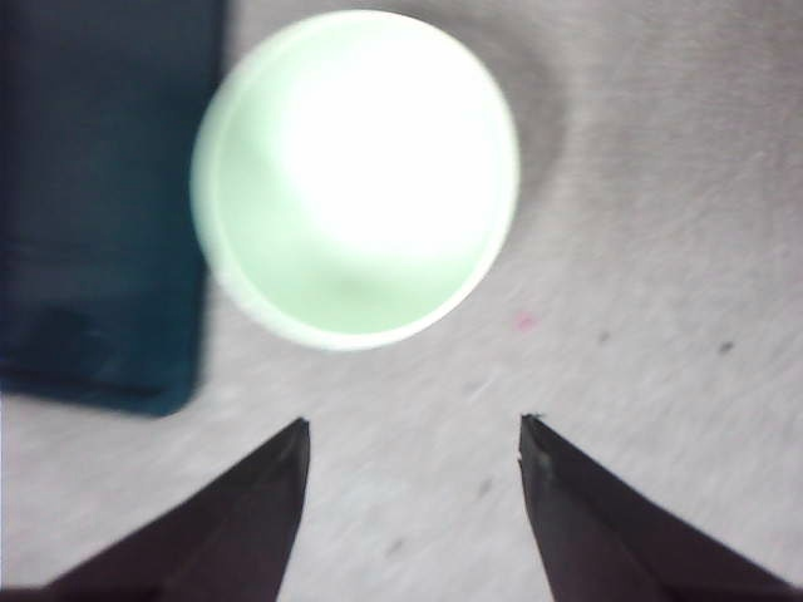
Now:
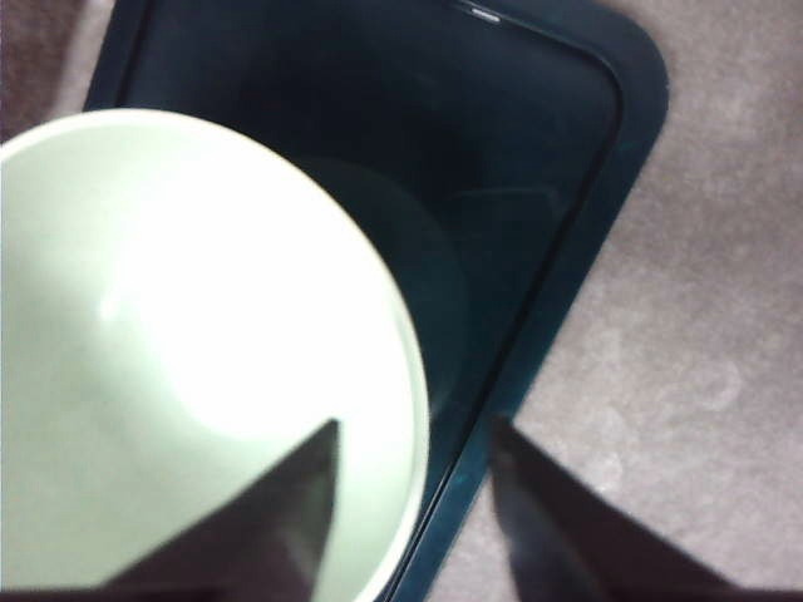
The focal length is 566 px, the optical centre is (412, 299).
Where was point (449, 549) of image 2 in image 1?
[198, 233]
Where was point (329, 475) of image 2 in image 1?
on the gripper
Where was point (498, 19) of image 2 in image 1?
out of view
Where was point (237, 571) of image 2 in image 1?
on the gripper
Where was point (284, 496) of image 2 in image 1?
on the gripper
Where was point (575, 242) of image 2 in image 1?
[189, 23]
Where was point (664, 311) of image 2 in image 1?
[251, 43]
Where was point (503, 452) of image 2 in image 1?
on the gripper
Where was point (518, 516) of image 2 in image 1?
on the gripper
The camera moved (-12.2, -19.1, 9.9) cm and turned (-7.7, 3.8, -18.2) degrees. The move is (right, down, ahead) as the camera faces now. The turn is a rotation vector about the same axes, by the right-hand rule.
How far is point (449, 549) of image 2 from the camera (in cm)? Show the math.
Match in image 1: (198, 233)
Lens distortion: small
With the camera's turn undone = (198, 233) rotated by (7.7, -3.8, 18.2) degrees = (192, 78)
Disparity in y = 78 - 549 = -471 px
Pixels from centre = 78 - 299 = -221 px
Depth = (focal length × move down - pixels from centre × move ahead) / disparity = (566 × (-19.1) - (-221) × 9.9) / (-471) = (-10810.6 - (-2187.9)) / (-471) = -8622.7 / (-471) = 18.3 cm
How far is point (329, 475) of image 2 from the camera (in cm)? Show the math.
Match in image 1: it moves with the camera, so can't triangulate
Depth by eye ≈ 11.0 cm
